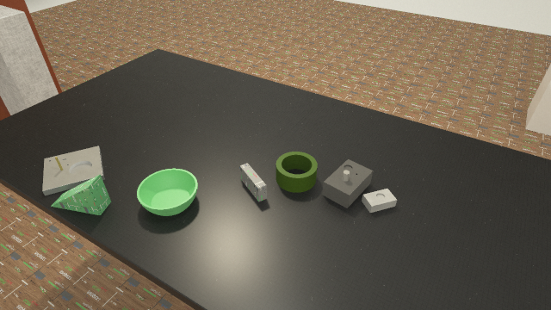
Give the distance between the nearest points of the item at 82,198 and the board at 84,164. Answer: About 1 centimetre.
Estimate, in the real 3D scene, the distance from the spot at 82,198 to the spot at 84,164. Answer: About 19 centimetres.
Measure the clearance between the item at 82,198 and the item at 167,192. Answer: About 7 centimetres.
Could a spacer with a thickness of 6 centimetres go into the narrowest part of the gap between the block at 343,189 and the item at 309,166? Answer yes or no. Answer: No.
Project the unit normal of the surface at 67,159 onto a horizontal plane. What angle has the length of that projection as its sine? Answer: About 0°.
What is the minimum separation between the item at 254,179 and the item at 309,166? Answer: About 5 centimetres.
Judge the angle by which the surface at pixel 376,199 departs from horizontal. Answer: About 7°.
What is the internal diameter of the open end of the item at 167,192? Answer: About 13 centimetres.
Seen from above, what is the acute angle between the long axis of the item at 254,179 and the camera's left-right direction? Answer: About 59°.
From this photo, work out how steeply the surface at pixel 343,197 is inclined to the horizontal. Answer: About 89°.
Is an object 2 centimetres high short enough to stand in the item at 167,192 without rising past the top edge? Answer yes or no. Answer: Yes.
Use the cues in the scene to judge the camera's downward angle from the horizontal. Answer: About 39°.
